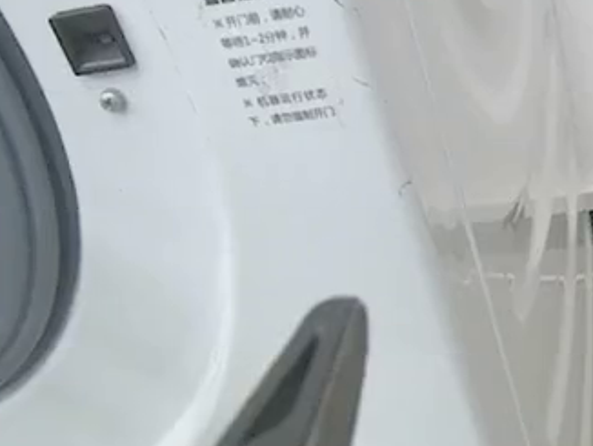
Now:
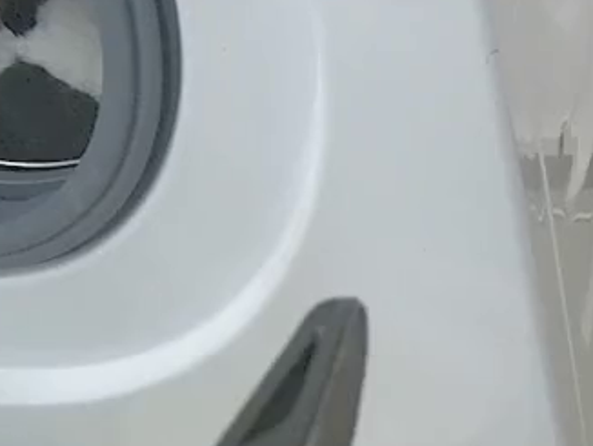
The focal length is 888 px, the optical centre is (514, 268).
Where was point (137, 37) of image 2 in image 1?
[25, 183]
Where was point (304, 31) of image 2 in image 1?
[203, 169]
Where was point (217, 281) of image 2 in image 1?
[142, 422]
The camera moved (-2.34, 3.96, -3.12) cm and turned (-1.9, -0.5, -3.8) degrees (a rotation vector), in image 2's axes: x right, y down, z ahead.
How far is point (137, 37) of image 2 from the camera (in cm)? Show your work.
Match in image 1: (25, 183)
Lens distortion: small
With the camera's turn undone = (25, 183) rotated by (1.9, 0.5, 3.8) degrees = (41, 122)
Parallax in x = 41 - 137 = -96 px
Pixels from centre = 41 - 514 = -473 px
Depth = (focal length · move right - pixels from centre · move ahead) / parallax = (888 · (-2.34) - (-473) · (-3.12)) / (-96) = (-2077.92 - 1475.76) / (-96) = -3553.68 / (-96) = 37.0 cm
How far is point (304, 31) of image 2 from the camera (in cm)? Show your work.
Match in image 1: (203, 169)
Lens distortion: small
With the camera's turn undone = (203, 169) rotated by (1.9, 0.5, 3.8) degrees = (218, 119)
Parallax in y = 119 - 31 = 88 px
Pixels from centre = 119 - 268 = -149 px
Depth = (focal length · move down - pixels from centre · move ahead) / parallax = (888 · 3.96 - (-149) · (-3.12)) / 88 = (3516.48 - 464.88) / 88 = 3051.6 / 88 = 34.7 cm
